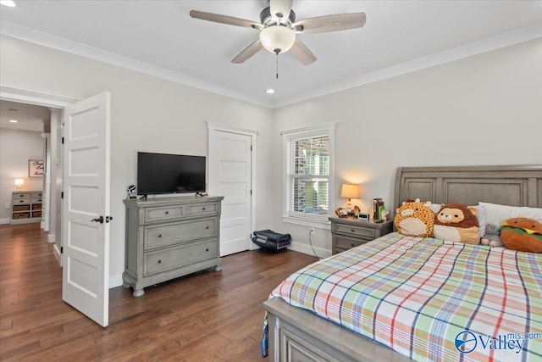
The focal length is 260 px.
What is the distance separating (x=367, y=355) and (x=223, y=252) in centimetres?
336

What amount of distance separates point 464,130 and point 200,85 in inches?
137

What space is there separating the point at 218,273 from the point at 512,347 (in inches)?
122

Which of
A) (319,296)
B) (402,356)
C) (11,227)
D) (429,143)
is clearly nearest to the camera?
(402,356)

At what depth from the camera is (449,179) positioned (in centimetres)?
290

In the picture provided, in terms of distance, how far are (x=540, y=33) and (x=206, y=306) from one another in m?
4.20

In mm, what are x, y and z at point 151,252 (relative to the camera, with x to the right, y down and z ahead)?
(-1377, 818, 2936)

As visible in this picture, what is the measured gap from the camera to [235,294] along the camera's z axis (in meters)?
2.88

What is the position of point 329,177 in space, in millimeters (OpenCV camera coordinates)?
(936, -55, 4121)

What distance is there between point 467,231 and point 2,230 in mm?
8902

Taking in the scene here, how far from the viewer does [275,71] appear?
3.49m

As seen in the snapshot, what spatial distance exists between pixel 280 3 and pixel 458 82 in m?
2.35

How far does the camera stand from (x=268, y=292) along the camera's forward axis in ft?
9.75

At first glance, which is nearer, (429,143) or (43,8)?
(43,8)

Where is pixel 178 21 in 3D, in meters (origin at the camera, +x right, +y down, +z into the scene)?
(-0.87, -1.49, 2.39)

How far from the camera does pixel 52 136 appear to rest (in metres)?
4.59

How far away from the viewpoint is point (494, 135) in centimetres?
268

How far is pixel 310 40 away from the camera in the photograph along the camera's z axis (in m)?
2.69

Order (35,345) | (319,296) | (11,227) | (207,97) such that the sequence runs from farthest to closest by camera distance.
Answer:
1. (11,227)
2. (207,97)
3. (35,345)
4. (319,296)

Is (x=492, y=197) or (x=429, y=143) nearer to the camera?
(x=492, y=197)

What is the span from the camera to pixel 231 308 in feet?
8.49

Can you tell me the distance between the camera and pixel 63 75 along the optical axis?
9.02 ft

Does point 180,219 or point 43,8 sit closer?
point 43,8
